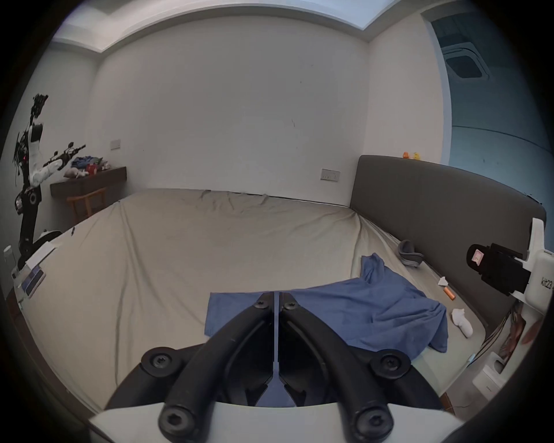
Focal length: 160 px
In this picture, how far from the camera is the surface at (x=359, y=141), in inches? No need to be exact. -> around 50 in
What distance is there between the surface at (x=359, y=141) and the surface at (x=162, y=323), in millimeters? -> around 1708 mm
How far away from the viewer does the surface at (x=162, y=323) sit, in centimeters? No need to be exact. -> around 26 cm
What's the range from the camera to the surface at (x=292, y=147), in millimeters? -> around 1264 mm
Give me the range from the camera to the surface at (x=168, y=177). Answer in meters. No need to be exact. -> around 1.25 m
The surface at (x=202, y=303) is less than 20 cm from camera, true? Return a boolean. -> false
